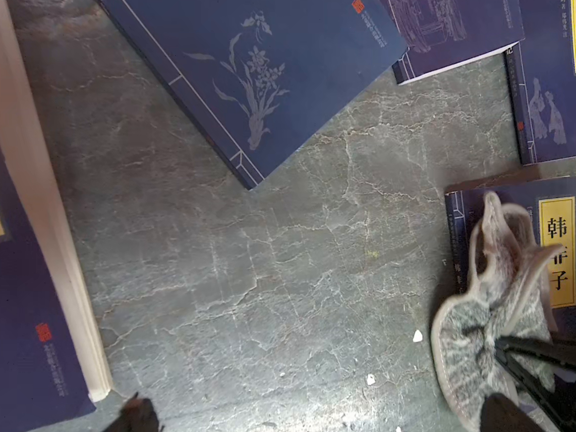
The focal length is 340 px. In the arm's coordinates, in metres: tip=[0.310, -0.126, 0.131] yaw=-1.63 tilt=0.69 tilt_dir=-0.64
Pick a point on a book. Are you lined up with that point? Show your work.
Book: at (244, 4)
Where the gripper would land if it went straight down: (236, 328)
Gap right in the image ≈ -0.004 m
Gap up in the image ≈ 0.178 m
Image right, in the arm's axes = (cos(yaw), sin(yaw)) = (cos(-1.63), sin(-1.63)) = (-0.059, -0.998)
Image up, in the arm's axes = (-sin(yaw), cos(yaw)) = (0.998, -0.059)
Move = gap right · image right + gap up · image up = -0.004 · (-0.059, -0.998) + 0.178 · (0.998, -0.059) = (0.178, -0.007) m
New position = tip + move = (0.310, -0.126) + (0.178, -0.007) = (0.488, -0.133) m
Length of the move = √(0.178² + (-0.007)²) = 0.178 m
Lined up (within 0.02 m)? 0.178 ≥ 0.02, so no
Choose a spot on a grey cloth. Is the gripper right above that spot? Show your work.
Grey cloth: at (503, 305)
Where the gripper would land if it went straight down: (236, 328)
Gap right in the image ≈ 0.184 m
Gap up in the image ≈ 0.007 m
Image right, in the arm's axes = (cos(yaw), sin(yaw)) = (cos(-1.63), sin(-1.63)) = (-0.059, -0.998)
Image up, in the arm's axes = (-sin(yaw), cos(yaw)) = (0.998, -0.059)
Move = gap right · image right + gap up · image up = 0.184 · (-0.059, -0.998) + 0.007 · (0.998, -0.059) = (-0.004, -0.184) m
New position = tip + move = (0.310, -0.126) + (-0.004, -0.184) = (0.306, -0.310) m
Length of the move = √((-0.004)² + (-0.184)²) = 0.184 m
Lined up (within 0.02 m)? 0.184 ≥ 0.02, so no
